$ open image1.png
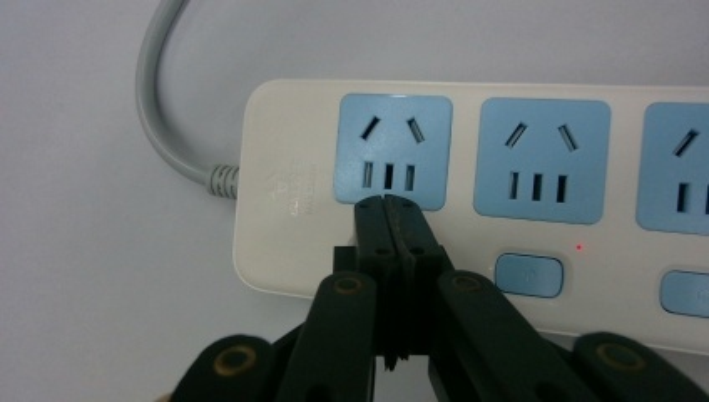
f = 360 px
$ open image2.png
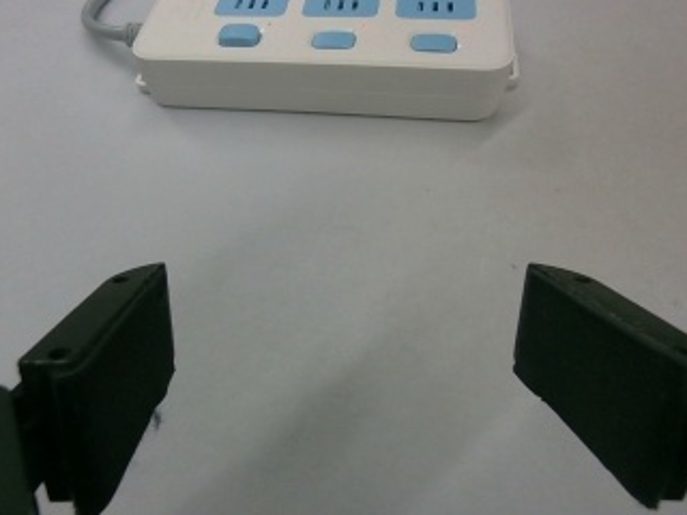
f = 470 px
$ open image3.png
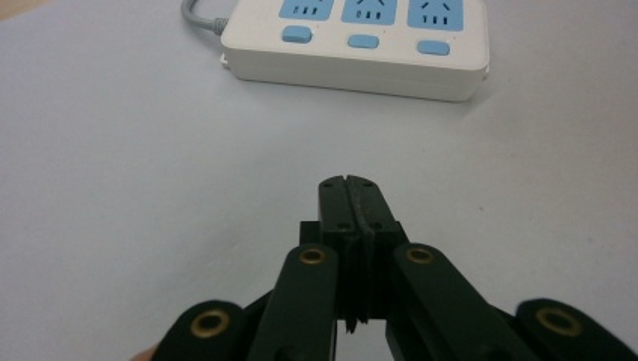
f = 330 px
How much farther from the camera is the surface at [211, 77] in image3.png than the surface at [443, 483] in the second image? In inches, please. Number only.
3.7
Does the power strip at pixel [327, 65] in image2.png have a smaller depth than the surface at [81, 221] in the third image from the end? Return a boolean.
False
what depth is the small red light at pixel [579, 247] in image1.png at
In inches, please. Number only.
3.9
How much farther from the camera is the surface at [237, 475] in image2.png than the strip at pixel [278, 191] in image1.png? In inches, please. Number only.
0.9
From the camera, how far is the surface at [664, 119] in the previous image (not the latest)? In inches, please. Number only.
8.6
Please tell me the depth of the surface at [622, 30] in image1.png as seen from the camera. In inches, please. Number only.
5.1
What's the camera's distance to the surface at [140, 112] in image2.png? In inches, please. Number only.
8.8
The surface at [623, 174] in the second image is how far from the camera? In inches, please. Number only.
8.0
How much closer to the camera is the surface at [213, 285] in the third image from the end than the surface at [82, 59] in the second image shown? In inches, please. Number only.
3.7
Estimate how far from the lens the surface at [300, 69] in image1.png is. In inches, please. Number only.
5.9
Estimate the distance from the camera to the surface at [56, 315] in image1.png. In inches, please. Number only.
6.7
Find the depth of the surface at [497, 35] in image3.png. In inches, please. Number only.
9.7
